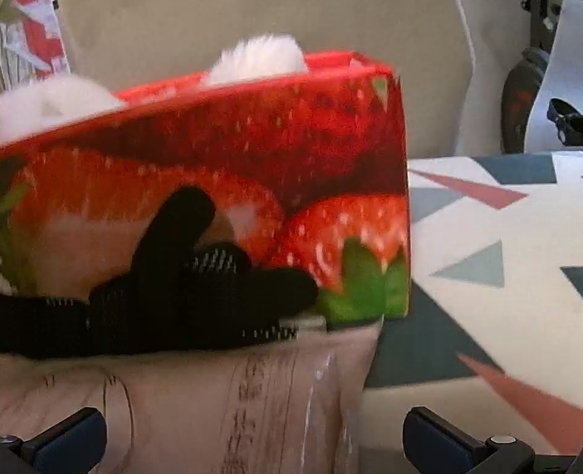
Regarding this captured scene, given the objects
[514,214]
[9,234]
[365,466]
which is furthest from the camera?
[514,214]

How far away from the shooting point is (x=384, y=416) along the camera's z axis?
0.186 m

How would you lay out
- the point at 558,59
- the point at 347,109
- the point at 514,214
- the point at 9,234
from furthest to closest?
the point at 558,59 > the point at 514,214 > the point at 9,234 > the point at 347,109

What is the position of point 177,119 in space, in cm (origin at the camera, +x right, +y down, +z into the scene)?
(-5.2, -5.6, 20.7)

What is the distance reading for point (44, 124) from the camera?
0.884 ft

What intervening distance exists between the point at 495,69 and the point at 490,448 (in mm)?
1825

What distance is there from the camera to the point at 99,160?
0.217 m

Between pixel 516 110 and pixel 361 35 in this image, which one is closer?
pixel 361 35

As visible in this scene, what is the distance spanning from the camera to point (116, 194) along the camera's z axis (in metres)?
0.224

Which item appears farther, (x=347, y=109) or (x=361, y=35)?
(x=361, y=35)

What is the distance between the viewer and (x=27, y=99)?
10.88 inches

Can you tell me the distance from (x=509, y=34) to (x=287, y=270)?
5.675 feet

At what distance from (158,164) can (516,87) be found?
156.9cm

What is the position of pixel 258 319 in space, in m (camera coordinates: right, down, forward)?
(-0.018, 0.044, 0.244)

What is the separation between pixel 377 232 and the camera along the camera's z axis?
0.746 ft

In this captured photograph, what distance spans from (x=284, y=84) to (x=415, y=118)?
381mm

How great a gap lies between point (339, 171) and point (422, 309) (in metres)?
0.096

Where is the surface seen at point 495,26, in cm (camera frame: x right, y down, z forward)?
(79.0, -83.4, 151.7)

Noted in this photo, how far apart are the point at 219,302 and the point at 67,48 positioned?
1.411 ft

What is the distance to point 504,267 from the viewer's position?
0.280 m

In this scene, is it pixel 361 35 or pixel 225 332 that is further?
pixel 361 35

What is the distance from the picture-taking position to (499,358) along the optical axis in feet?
0.673

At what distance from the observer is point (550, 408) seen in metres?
0.169
